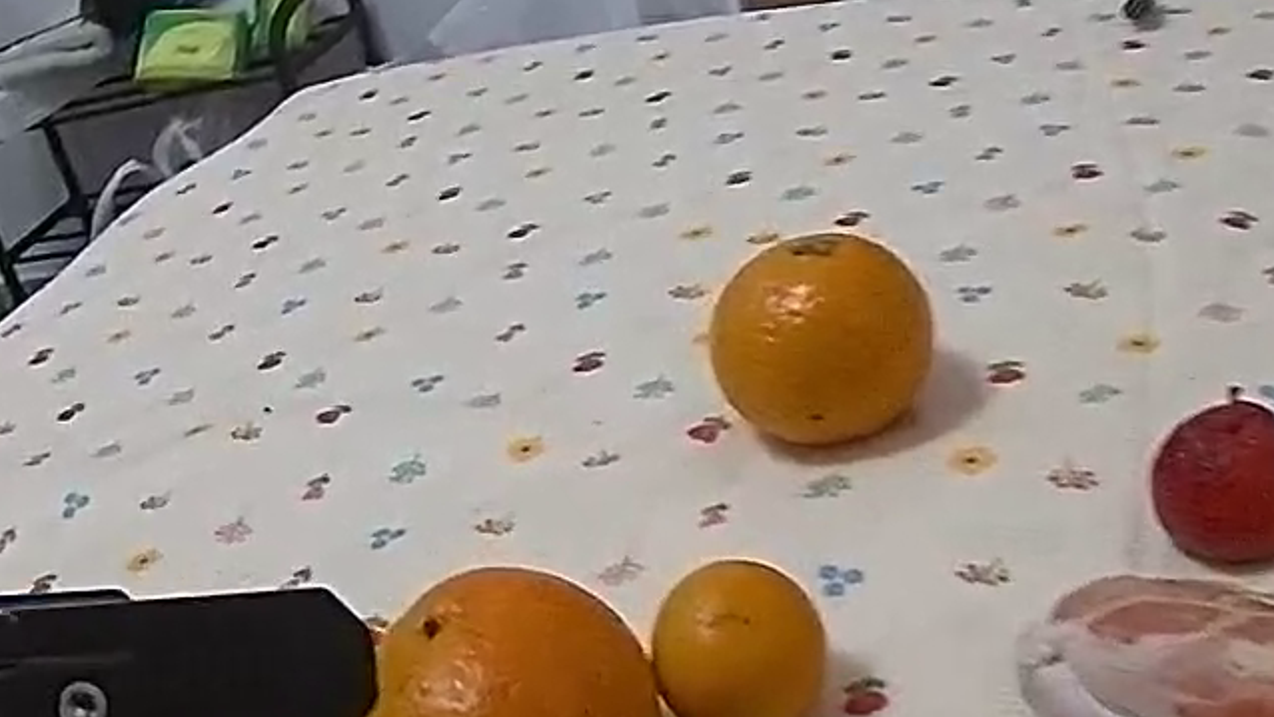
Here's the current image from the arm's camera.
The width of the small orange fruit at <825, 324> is 3.9cm.
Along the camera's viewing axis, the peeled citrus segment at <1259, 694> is 17.2cm out.
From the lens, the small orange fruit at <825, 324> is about 25.4cm away.
